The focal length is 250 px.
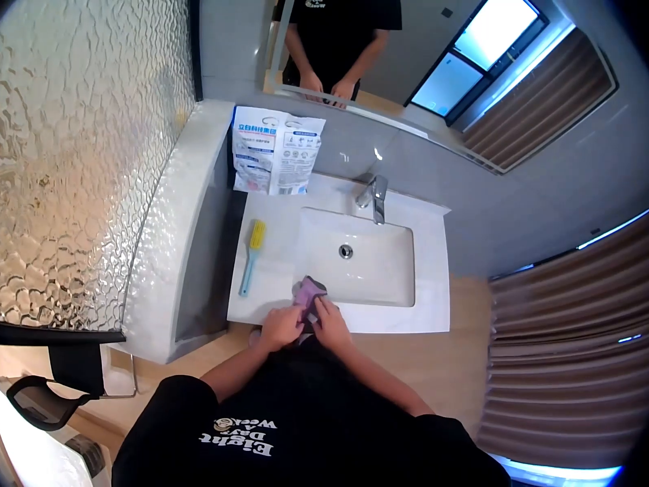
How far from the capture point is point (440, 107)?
249.0 centimetres

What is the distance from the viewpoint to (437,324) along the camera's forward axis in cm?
81.7

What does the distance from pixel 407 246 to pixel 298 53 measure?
3.017ft

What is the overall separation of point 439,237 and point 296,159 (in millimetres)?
654

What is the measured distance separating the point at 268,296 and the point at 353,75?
0.956 metres

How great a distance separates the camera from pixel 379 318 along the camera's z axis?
0.822 metres

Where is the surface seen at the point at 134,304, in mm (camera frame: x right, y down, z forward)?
(-324, 105, 329)

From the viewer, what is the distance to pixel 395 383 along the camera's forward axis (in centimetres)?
42.3

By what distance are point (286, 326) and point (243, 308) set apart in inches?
5.86

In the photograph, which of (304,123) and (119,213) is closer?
(119,213)

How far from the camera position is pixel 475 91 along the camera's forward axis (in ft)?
6.526

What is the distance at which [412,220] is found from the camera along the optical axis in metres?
0.943

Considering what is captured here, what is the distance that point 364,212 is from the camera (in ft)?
2.889

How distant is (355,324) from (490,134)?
2.465 metres

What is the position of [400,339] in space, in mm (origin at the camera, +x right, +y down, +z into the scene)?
(530, 654, 1571)

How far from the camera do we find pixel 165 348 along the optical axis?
32.5cm

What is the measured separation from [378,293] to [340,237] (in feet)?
0.843

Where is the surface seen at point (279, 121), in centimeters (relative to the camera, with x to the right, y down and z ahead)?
(-11.2, -31.1, 57.8)

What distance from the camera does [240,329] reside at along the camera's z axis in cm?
136.5
